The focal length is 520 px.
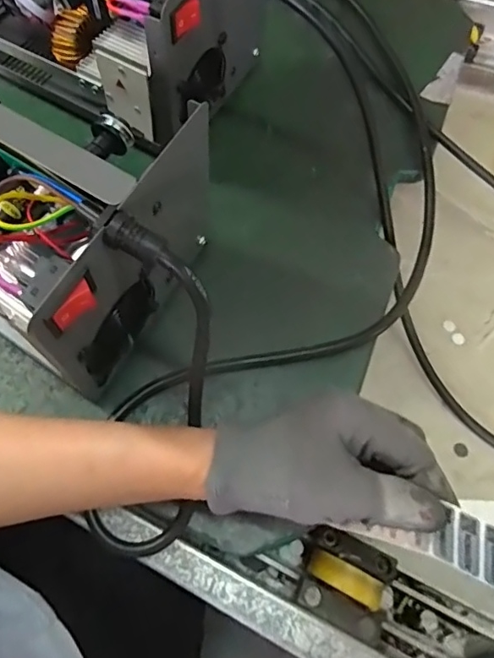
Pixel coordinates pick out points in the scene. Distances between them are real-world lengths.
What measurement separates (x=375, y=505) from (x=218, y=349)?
149mm

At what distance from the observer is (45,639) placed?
1.234ft

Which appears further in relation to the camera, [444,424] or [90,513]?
[444,424]

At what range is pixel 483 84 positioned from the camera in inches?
23.21

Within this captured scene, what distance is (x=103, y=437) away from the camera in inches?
12.62

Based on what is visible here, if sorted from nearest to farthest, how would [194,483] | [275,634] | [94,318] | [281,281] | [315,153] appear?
[94,318], [194,483], [275,634], [281,281], [315,153]

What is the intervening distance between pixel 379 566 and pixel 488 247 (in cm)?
32.0

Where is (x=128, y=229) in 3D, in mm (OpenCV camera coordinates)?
(-56, -48, 236)

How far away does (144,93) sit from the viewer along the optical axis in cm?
38.8

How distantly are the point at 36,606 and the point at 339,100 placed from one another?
473 millimetres

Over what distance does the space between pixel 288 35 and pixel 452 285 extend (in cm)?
30.2

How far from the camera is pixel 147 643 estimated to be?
483 millimetres

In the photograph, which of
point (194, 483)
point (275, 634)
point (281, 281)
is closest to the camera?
point (194, 483)

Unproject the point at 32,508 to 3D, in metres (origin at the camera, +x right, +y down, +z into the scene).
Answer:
(-0.133, 0.105, 0.333)

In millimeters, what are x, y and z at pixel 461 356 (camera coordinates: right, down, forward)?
(188, 16, 513)

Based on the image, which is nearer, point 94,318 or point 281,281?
point 94,318

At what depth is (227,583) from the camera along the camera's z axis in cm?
36.8

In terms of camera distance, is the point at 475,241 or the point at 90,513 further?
the point at 475,241

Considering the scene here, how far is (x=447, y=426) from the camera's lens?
494 millimetres

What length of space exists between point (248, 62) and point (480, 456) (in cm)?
39.9

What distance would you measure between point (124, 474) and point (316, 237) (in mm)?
244

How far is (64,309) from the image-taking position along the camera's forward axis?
237mm

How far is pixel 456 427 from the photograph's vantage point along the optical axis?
1.622 feet
